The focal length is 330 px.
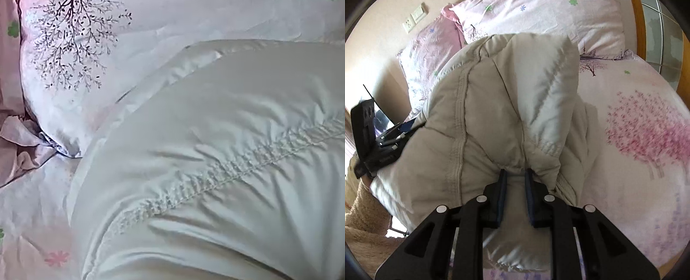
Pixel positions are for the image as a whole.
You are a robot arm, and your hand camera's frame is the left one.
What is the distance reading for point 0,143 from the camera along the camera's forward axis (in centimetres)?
36.0

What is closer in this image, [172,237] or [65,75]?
[172,237]

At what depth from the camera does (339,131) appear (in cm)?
11.8

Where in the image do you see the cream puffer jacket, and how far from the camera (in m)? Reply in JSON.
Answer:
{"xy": [274, 188], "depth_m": 0.110}

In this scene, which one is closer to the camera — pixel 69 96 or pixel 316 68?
pixel 316 68

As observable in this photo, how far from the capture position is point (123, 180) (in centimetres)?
14.6

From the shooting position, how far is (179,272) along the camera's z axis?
0.335 feet

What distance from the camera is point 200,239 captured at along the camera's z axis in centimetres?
10.8

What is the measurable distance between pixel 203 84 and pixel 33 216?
0.753ft

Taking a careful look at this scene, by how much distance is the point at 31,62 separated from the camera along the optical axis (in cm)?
35.9

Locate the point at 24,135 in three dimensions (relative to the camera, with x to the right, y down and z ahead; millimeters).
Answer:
(-179, -14, 373)

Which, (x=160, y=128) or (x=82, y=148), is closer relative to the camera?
(x=160, y=128)

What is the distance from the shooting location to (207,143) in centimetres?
13.1

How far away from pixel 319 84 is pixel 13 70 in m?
0.354

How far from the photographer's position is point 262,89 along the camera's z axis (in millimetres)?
143

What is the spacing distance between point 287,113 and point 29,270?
22.7 cm

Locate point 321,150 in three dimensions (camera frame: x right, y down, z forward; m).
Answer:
(0.055, 0.002, 0.114)

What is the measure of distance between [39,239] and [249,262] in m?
0.228
